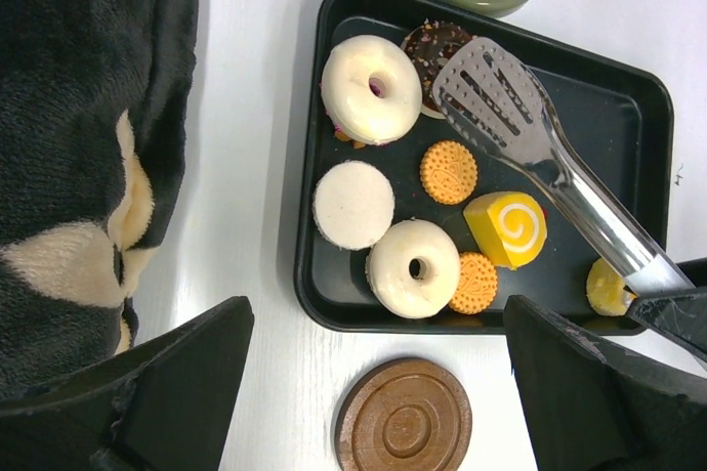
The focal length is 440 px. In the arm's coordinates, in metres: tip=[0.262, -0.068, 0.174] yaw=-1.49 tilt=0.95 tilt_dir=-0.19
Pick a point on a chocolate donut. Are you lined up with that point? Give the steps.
Chocolate donut: pixel (438, 38)
Where the gripper would land if lowered straight down: (298, 280)
Offset right in the image ≈ 0.097 m
Offset up in the image ≈ 0.170 m
Image right, in the arm's axes = (cos(yaw), sin(yaw)) = (cos(-1.49), sin(-1.49)) = (0.081, -0.997)
Image up, in the arm's axes = (-sin(yaw), cos(yaw)) = (0.997, 0.081)
Move = offset right × image right + offset up × image up = 0.097 × (0.081, -0.997) + 0.170 × (0.997, 0.081) = (0.177, -0.083) m
New position = tip + move = (0.262, -0.068) + (0.177, -0.083) = (0.439, -0.151) m
Length of the move = √(0.177² + (-0.083)²) = 0.195 m
Lined up (within 0.02 m)? 0.195 ≥ 0.02, so no
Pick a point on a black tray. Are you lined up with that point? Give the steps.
Black tray: pixel (613, 102)
Where the gripper would land if lowered straight down: (298, 280)
Offset right in the image ≈ 0.301 m
Offset up in the image ≈ 0.160 m
Image right, in the arm's axes = (cos(yaw), sin(yaw)) = (cos(-1.49), sin(-1.49)) = (0.081, -0.997)
Image up, in the arm's axes = (-sin(yaw), cos(yaw)) = (0.997, 0.081)
Move = offset right × image right + offset up × image up = 0.301 × (0.081, -0.997) + 0.160 × (0.997, 0.081) = (0.184, -0.287) m
New position = tip + move = (0.262, -0.068) + (0.184, -0.287) = (0.446, -0.355) m
Length of the move = √(0.184² + (-0.287)²) = 0.341 m
Lined up (within 0.02 m)? 0.341 ≥ 0.02, so no
